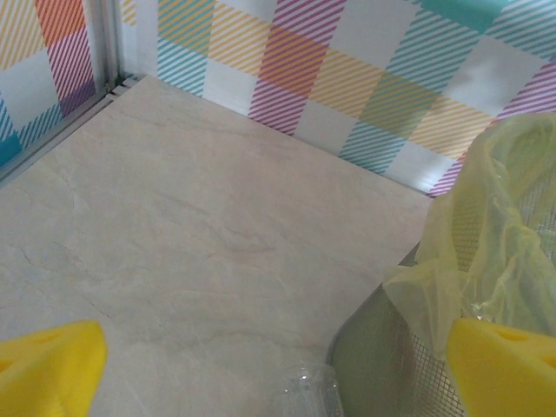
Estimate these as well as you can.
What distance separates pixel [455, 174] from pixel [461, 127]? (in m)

approximately 0.089 m

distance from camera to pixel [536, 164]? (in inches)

approximately 10.1 in

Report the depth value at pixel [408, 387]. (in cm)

approximately 22.8 cm

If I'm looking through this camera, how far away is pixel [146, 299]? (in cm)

approximately 36.4 cm

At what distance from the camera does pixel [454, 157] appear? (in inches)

approximately 21.6 in

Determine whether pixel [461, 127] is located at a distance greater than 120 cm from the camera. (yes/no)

no

